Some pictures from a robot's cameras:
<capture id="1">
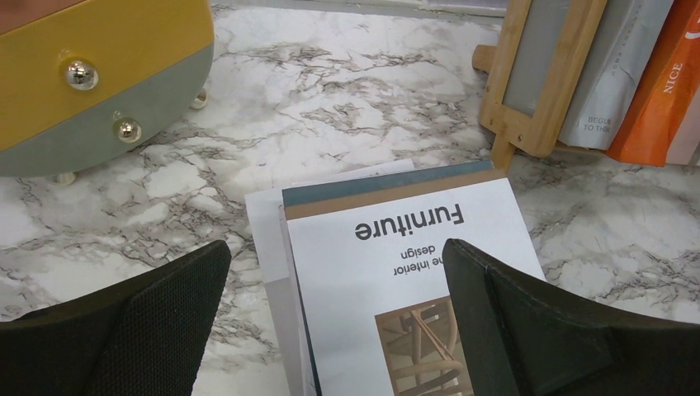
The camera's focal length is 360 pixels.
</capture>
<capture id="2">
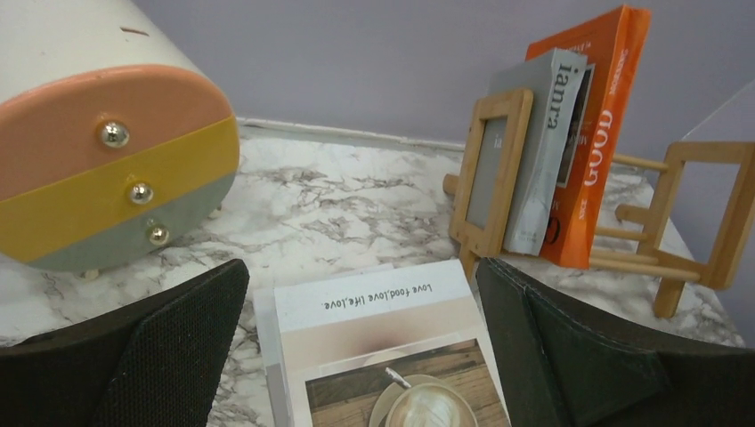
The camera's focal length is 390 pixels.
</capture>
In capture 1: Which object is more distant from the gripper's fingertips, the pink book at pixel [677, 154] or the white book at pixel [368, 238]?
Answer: the pink book
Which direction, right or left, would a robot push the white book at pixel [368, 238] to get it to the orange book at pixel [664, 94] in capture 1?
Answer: right
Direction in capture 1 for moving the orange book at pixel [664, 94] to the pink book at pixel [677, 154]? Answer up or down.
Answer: down
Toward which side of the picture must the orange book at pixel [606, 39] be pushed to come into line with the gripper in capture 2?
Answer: left
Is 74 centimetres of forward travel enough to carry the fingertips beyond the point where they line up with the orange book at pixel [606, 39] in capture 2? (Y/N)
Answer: Y
